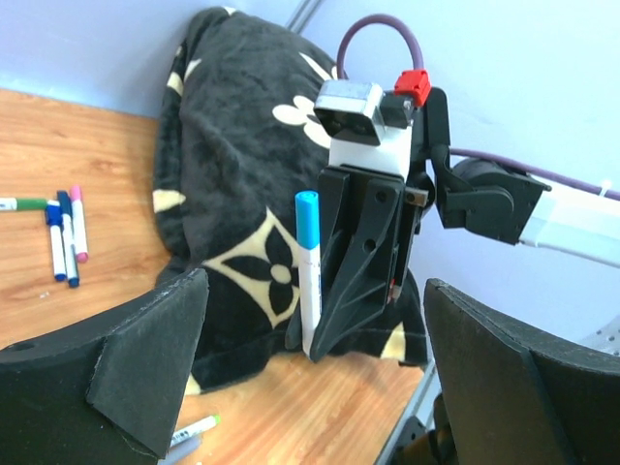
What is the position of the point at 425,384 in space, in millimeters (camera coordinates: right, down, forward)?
(206, 278, 706)

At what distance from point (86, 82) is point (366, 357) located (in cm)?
66.3

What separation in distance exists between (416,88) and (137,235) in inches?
16.08

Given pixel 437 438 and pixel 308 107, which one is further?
pixel 308 107

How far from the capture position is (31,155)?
47.6 cm

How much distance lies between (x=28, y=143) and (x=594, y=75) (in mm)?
853

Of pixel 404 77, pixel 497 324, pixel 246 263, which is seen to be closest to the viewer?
pixel 497 324

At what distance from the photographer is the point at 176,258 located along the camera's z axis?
0.50 metres

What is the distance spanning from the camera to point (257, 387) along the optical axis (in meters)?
0.45

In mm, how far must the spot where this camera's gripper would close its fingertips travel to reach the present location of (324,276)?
109

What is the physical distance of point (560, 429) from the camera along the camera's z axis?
66mm

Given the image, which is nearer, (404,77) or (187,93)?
(404,77)

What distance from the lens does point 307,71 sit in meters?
0.63

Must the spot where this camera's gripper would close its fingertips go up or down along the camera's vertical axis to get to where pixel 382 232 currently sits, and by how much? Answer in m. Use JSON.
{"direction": "up", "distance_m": 0.020}

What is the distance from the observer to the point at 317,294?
22.8cm

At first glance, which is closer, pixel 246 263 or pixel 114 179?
pixel 246 263

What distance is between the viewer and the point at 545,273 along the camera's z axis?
2.209 ft

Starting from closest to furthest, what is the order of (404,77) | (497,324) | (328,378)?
(497,324) → (404,77) → (328,378)

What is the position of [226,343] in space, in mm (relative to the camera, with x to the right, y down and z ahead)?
(-101, 121, 424)

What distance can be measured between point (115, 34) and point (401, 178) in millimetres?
586

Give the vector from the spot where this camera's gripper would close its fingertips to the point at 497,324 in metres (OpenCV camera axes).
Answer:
(0.047, 0.004, -0.054)

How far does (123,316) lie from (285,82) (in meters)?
0.55

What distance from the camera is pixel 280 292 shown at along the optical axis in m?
0.42

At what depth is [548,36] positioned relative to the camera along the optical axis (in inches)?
25.06

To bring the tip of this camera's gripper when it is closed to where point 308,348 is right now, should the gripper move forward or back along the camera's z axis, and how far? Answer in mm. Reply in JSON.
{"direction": "forward", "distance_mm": 94}

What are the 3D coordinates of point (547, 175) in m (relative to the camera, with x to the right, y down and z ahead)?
(0.207, -0.054, 0.335)

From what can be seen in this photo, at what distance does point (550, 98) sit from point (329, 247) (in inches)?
23.79
